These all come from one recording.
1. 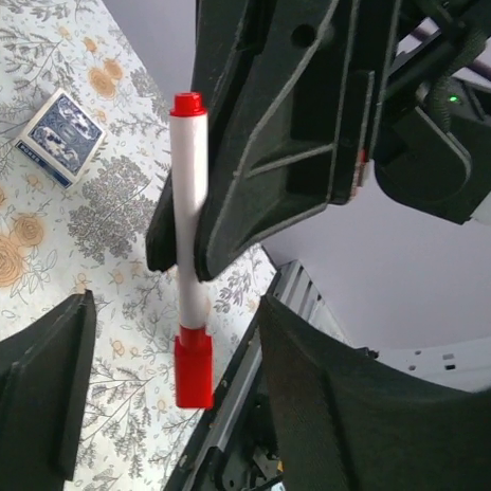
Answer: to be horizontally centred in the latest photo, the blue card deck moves right.
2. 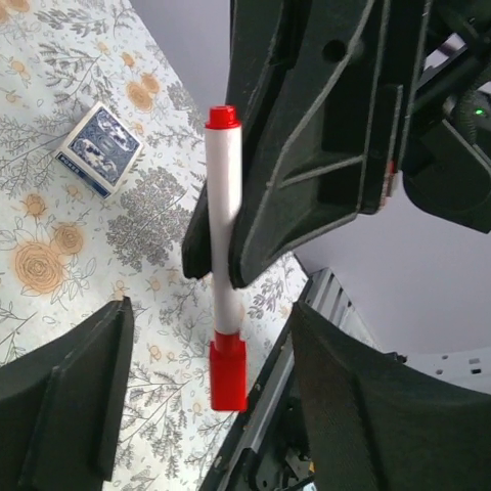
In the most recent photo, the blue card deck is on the left.
